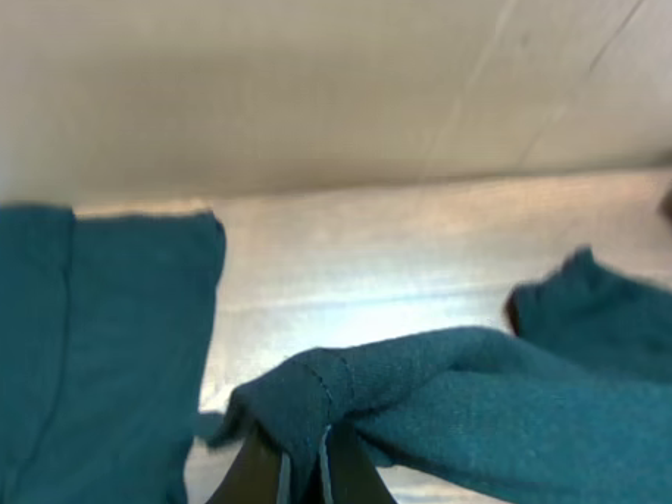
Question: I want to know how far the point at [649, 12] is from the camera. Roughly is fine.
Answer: 44 cm.

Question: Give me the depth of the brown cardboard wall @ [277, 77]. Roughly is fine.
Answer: 44 cm.

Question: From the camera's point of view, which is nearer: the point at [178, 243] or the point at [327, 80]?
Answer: The point at [327, 80].

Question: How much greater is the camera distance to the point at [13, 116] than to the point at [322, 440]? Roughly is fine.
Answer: 36 cm.

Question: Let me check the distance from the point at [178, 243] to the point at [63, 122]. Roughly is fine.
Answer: 19 cm.

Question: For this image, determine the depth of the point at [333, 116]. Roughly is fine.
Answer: 51 cm.

